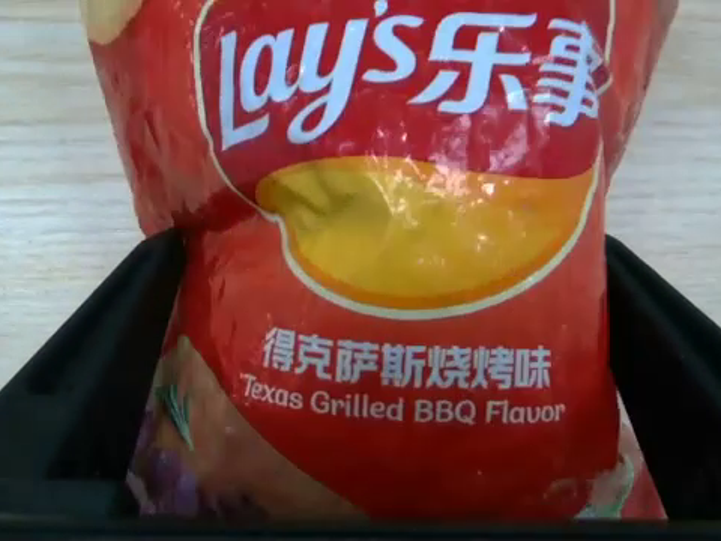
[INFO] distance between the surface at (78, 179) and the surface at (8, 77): 0.042 metres
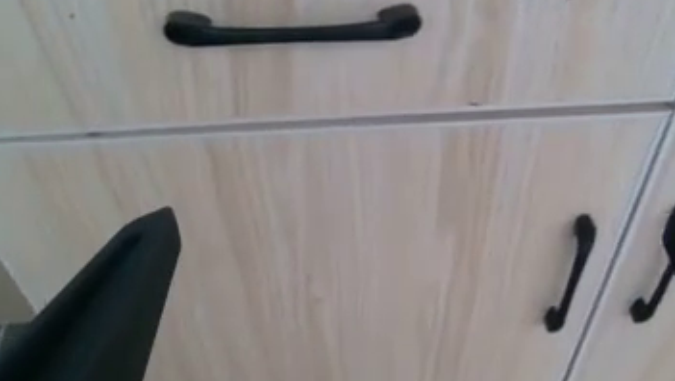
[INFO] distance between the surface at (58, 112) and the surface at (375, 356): 0.322 metres
